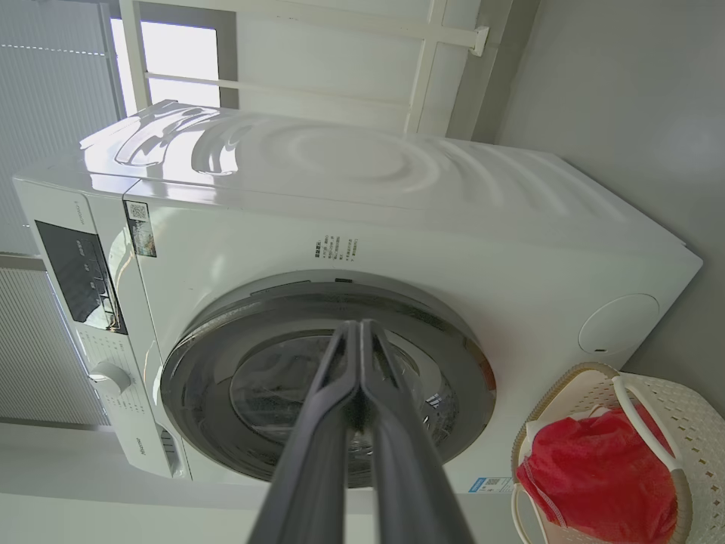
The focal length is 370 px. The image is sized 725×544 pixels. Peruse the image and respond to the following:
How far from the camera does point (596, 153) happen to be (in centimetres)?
75.2

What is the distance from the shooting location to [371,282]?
44.9 centimetres

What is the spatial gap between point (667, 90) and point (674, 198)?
0.586 feet

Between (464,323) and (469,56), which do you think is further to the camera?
(469,56)

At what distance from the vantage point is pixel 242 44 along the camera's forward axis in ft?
3.93

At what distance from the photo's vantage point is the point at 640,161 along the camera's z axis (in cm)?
63.5

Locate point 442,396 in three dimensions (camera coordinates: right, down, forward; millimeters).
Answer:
(113, 179, 521)

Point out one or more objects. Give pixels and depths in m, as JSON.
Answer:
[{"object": "cream basket", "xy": [718, 462], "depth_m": 0.367}, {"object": "white washing machine", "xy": [393, 227], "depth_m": 0.423}]

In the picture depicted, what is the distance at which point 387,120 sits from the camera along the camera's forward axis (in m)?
1.31

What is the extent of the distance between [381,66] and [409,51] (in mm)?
99

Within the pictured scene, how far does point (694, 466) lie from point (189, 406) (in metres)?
0.60

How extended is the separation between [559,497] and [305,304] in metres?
0.41

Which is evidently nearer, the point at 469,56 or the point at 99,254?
the point at 99,254

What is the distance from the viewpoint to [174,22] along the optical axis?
112.3 centimetres

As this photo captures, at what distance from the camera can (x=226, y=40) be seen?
3.869ft

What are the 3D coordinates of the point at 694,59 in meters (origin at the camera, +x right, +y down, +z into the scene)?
(0.478, -0.307, 0.551)

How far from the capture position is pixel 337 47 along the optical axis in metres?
1.21

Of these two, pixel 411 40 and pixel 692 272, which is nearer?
pixel 692 272
